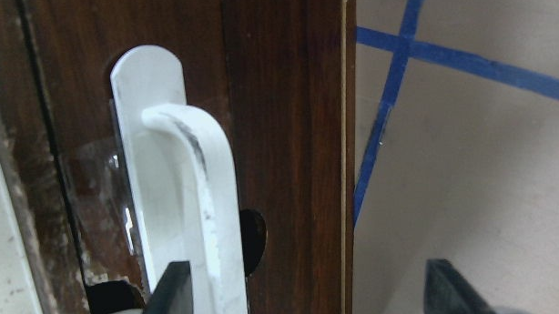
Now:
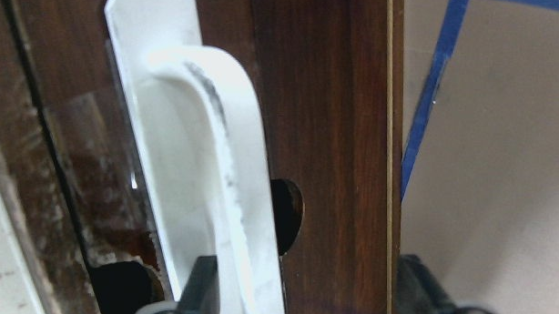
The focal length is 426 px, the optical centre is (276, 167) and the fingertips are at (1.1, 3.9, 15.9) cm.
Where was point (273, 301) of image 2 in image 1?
out of view
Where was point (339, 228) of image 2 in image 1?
[298, 252]
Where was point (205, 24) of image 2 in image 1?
[189, 84]
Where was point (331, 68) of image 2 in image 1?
[293, 115]
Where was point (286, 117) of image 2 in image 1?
[253, 157]
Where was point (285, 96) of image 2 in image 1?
[253, 140]
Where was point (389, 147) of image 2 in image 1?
[342, 181]
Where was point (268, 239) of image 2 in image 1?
[237, 262]
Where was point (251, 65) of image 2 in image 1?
[225, 115]
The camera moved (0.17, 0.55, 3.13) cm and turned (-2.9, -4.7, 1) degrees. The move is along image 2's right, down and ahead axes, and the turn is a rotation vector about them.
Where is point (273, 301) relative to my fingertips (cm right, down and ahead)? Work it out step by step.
In image 1: out of view, so can't triangulate
Depth by eye ~ 14.1 cm
Right of the camera = (x - centre x) * depth / focal length = (273 - 276) * 14.1 / 426 = -0.1 cm
Down from the camera = (y - centre y) * depth / focal length = (301 - 167) * 14.1 / 426 = 4.4 cm
Offset = (right, down, depth) - fingertips = (-0.1, 4.4, 14.1) - (1.1, 3.9, 15.9) = (-1.2, 0.5, -1.8) cm
Would the fingertips close on that exact spot? yes
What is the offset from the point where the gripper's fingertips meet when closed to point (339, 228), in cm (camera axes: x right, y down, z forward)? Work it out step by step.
In image 1: (298, 252)
Lens distortion: small
With the camera's turn undone = (298, 252) rotated by (2.9, 4.7, -1) degrees = (334, 230)
Disparity in x = 334 - 339 = -5 px, too small to triangulate
Depth by eye ~ 23.3 cm
Right of the camera = (x - centre x) * depth / focal length = (339 - 276) * 23.3 / 426 = 3.4 cm
Down from the camera = (y - centre y) * depth / focal length = (228 - 167) * 23.3 / 426 = 3.3 cm
Offset = (right, down, depth) - fingertips = (3.4, 3.3, 23.3) - (1.1, 3.9, 15.9) = (2.3, -0.6, 7.4) cm
Would the fingertips close on that exact spot? no
